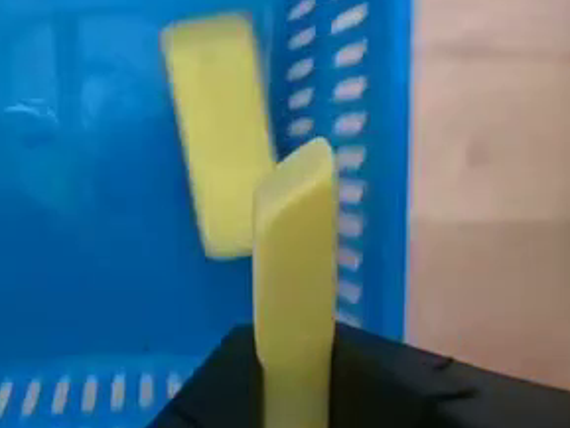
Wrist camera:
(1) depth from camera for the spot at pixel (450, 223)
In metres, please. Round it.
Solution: 0.18
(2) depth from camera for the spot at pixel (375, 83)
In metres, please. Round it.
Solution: 0.12
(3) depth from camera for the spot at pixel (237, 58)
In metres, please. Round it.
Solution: 0.15
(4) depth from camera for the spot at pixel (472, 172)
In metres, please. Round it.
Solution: 0.18
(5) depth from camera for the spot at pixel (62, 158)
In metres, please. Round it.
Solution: 0.16
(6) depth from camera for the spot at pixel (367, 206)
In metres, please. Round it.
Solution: 0.12
